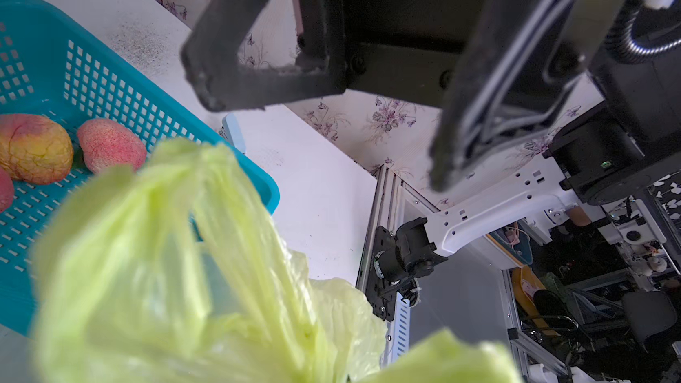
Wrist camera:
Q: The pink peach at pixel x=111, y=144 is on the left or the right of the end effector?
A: Left
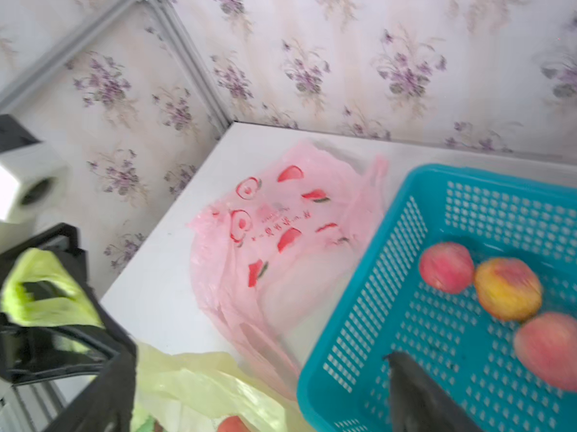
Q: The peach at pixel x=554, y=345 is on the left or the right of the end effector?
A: Right
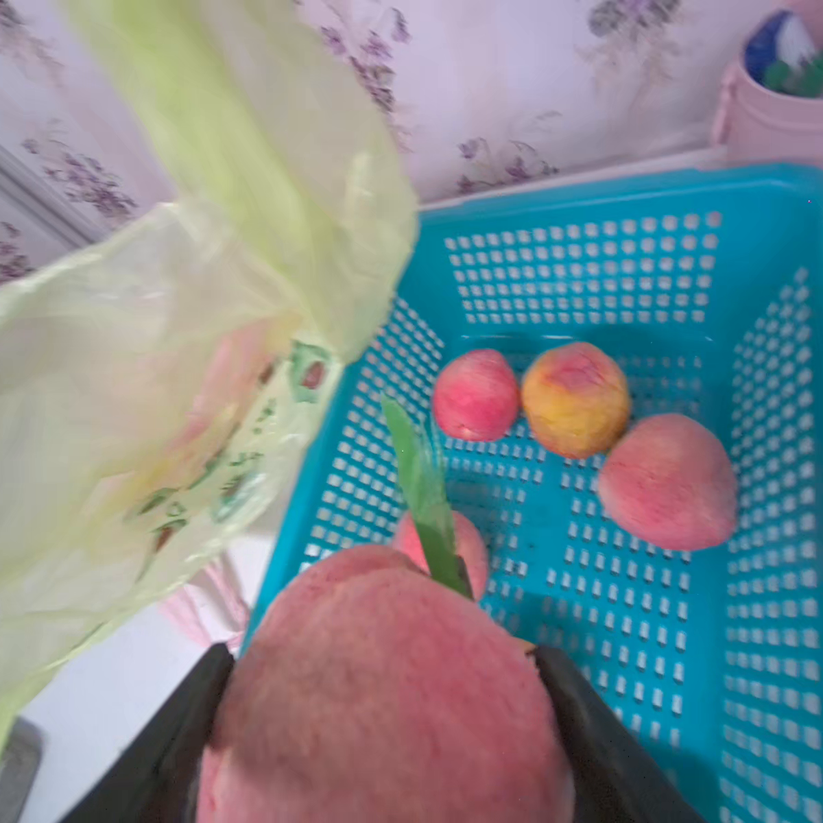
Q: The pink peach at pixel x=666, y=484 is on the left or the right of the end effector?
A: Right
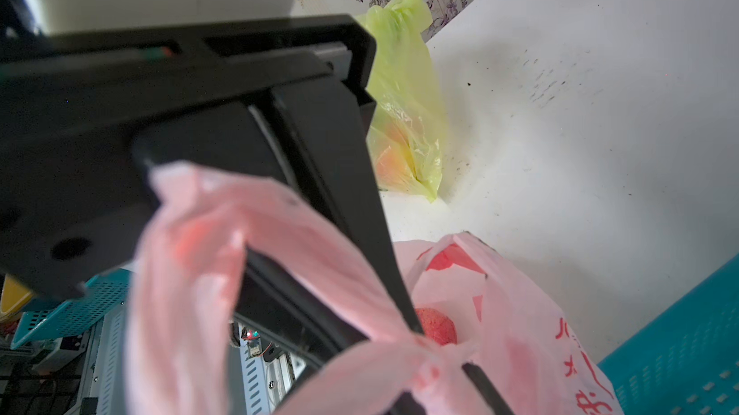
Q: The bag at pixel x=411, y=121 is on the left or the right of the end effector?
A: Right
